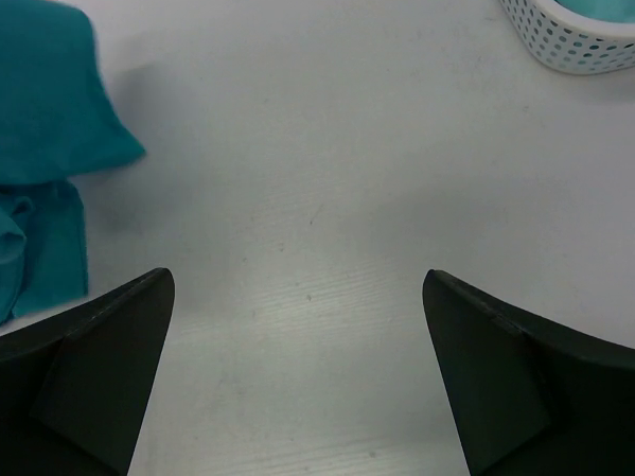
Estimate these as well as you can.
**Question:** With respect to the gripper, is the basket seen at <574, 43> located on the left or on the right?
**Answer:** right

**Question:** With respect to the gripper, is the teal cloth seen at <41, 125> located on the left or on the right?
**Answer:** left

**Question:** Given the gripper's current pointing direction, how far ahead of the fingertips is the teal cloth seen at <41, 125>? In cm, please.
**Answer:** 21cm

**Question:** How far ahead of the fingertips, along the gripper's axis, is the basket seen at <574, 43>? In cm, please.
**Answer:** 23cm

